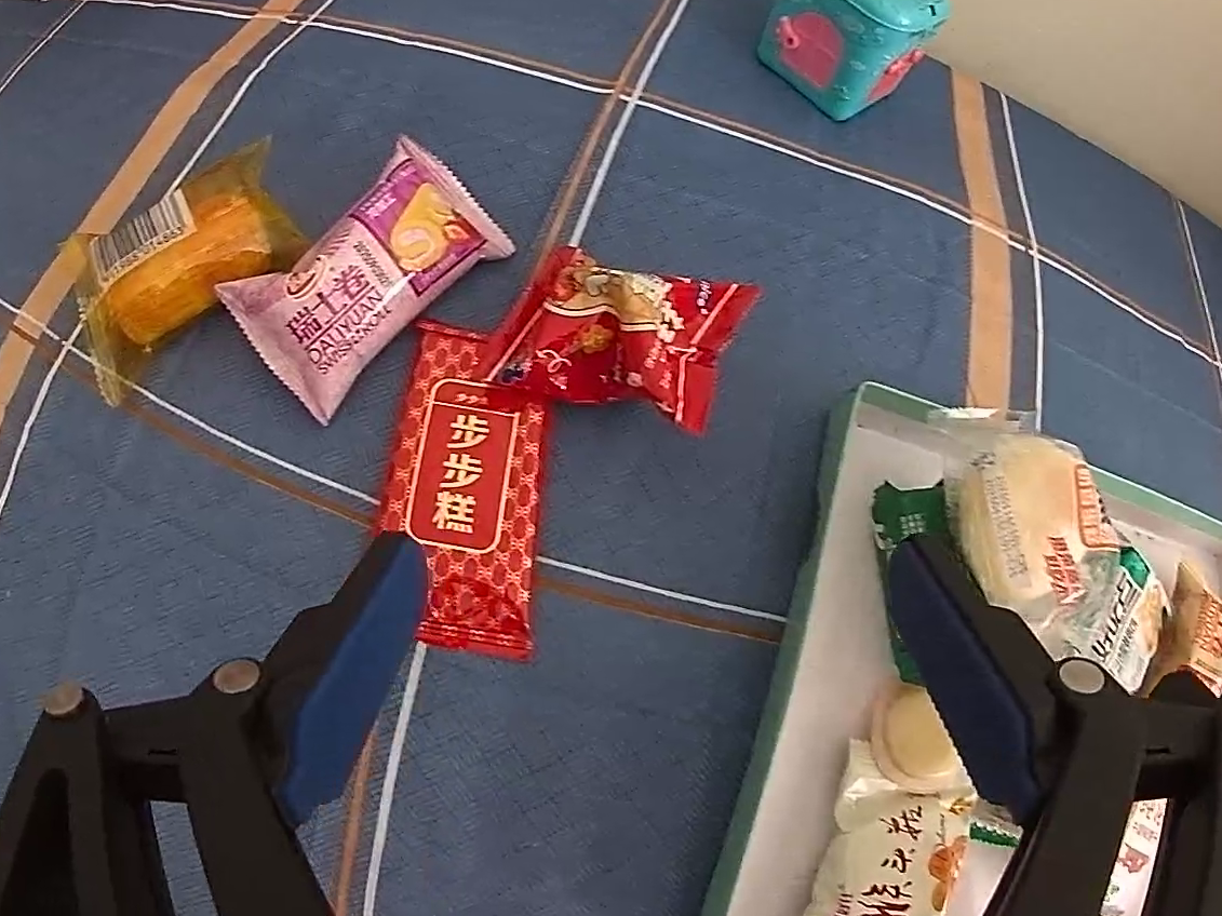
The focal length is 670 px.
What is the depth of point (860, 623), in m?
0.230
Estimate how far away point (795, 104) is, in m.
0.354
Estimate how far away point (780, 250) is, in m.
0.298
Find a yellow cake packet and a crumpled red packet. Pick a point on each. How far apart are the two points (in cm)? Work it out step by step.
Yellow cake packet: pixel (182, 265), depth ≈ 19.9 cm
Crumpled red packet: pixel (625, 335), depth ≈ 21.8 cm
Offset across the image ≈ 16.7 cm
Depth offset = 21.8 - 19.9 = 1.9 cm
Straight-line distance = √(offset across the image² + depth offset²) = √(16.7² + 1.9²) = 16.8 cm
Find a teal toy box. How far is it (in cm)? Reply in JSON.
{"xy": [857, 27], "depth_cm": 30.0}
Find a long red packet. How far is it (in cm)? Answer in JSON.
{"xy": [468, 486], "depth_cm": 21.9}
